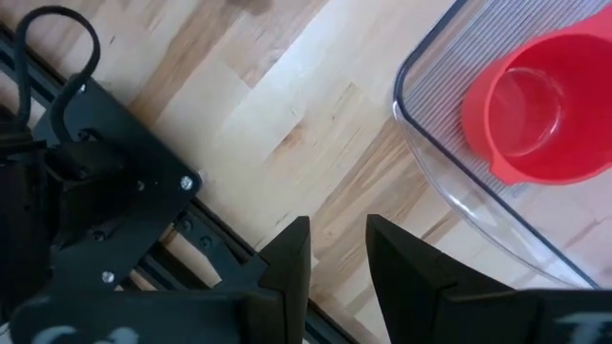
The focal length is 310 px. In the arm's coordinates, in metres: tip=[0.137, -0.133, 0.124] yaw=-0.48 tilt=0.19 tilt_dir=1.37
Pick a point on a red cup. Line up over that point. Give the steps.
Red cup: pixel (536, 109)
Spot straight below the gripper: (331, 171)
Error right in the image: about 0.144 m
Error up in the image: about 0.047 m
Image right, in the arm's axes = (cos(yaw), sin(yaw)) = (cos(-0.48), sin(-0.48)) = (0.887, -0.462)
Image up, in the arm's axes = (-sin(yaw), cos(yaw)) = (0.462, 0.887)
Move = error right * image right + error up * image up = 0.144 * (0.887, -0.462) + 0.047 * (0.462, 0.887) = (0.149, -0.025) m
Goal = tip + move = (0.137, -0.133) + (0.149, -0.025) = (0.286, -0.158) m
Length of the move = sqrt(0.149^2 + (-0.025)^2) = 0.151 m
Lined up to begin with (within 0.02 m)? 0.151 >= 0.02, so no
